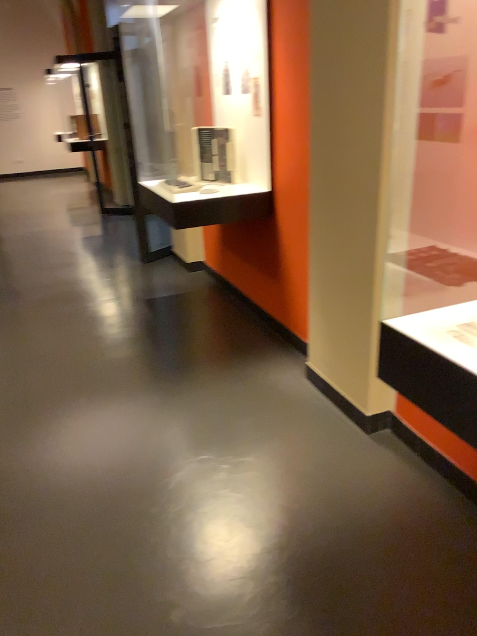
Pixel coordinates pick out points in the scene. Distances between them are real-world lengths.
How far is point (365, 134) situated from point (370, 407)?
1.14 metres

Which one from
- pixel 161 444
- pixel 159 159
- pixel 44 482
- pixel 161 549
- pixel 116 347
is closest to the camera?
pixel 161 549

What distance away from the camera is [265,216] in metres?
3.09

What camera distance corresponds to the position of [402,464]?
210 cm

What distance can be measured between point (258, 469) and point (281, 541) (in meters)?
0.39

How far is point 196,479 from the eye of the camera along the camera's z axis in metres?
2.08

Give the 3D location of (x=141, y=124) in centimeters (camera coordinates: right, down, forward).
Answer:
(-85, -165, 464)

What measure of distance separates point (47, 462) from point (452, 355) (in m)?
1.80

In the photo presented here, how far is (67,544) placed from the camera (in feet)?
5.89

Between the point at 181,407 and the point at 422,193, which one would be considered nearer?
the point at 422,193

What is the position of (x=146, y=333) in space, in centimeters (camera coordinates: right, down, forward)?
(-60, 14, 345)

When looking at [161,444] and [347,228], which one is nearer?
[347,228]

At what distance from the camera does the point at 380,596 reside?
1.56 metres

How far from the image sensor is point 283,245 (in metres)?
2.90

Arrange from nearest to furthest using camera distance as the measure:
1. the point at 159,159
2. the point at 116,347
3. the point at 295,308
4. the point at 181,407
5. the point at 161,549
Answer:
the point at 161,549 < the point at 181,407 < the point at 295,308 < the point at 116,347 < the point at 159,159

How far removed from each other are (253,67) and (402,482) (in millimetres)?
2231

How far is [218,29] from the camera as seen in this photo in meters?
3.12

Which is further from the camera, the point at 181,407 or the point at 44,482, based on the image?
the point at 181,407

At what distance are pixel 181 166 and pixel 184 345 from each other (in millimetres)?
1278

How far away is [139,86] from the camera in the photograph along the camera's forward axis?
15.0 feet

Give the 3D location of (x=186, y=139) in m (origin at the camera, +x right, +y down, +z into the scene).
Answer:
(-0.34, -1.15, 3.52)

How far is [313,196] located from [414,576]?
1.46 metres

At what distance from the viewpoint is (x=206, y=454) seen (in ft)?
7.32
